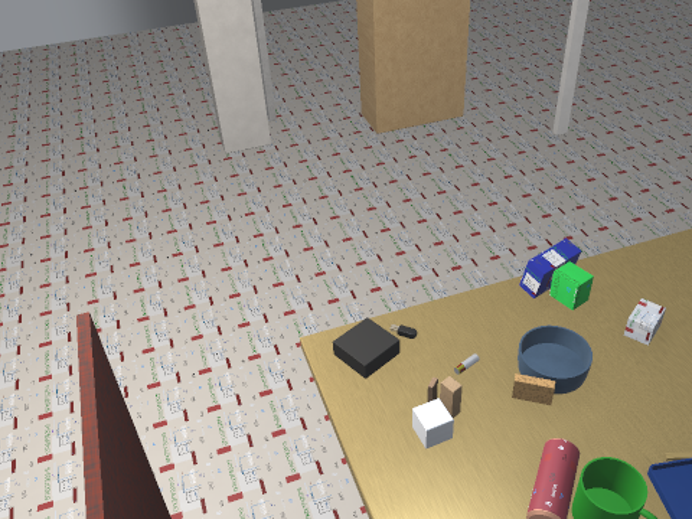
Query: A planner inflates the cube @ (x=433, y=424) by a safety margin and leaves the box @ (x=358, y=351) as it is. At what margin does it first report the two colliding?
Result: 13 centimetres.
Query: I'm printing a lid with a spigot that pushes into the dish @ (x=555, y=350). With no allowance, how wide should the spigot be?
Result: 12 centimetres.
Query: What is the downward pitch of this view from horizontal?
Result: 39°.
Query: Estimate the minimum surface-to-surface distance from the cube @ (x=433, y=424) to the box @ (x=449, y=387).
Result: 1 centimetre.
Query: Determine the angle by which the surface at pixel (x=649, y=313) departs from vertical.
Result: 90°.
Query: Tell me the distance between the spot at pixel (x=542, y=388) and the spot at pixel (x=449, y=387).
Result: 16 centimetres.
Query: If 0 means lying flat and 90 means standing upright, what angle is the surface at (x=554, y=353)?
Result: 0°.
